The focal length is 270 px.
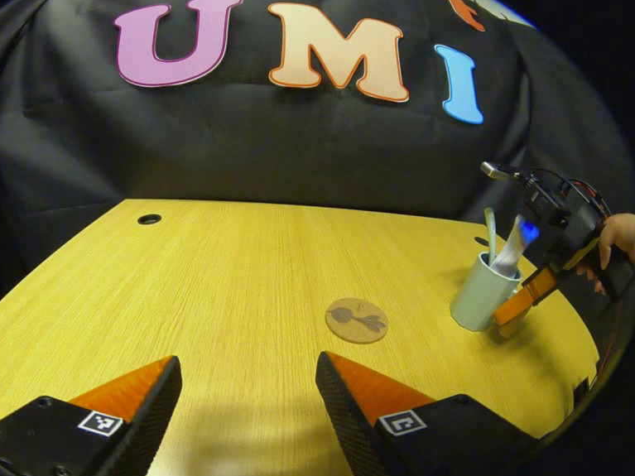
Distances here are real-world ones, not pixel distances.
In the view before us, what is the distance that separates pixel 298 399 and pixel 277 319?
119 millimetres

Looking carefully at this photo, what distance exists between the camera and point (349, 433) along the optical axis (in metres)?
0.08

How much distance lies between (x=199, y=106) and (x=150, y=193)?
0.853 ft

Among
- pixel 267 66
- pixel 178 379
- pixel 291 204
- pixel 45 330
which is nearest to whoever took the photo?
pixel 178 379

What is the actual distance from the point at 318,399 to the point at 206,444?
4.44 inches

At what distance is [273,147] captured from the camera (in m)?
0.54

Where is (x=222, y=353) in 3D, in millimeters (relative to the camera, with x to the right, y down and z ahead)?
(-92, 135, 235)

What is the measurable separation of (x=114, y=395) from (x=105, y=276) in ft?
1.02

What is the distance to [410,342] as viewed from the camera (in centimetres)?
29.9

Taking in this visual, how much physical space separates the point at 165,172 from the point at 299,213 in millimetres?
329

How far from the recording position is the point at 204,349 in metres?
0.23

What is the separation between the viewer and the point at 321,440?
165 millimetres

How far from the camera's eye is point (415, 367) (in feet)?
0.86

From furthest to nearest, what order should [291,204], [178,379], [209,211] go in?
[291,204]
[209,211]
[178,379]

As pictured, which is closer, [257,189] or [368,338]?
[368,338]

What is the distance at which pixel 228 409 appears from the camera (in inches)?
6.98

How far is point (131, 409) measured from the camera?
63mm

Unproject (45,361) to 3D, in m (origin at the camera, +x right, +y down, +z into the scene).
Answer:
(-0.272, 0.152, 0.133)

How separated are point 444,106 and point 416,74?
12.0 cm

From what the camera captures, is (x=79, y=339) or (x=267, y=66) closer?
(x=79, y=339)

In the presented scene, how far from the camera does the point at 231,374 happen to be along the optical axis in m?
0.21

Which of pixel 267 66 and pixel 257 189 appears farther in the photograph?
pixel 257 189

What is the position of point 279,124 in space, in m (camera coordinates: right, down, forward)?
(-0.069, -0.276, 0.518)
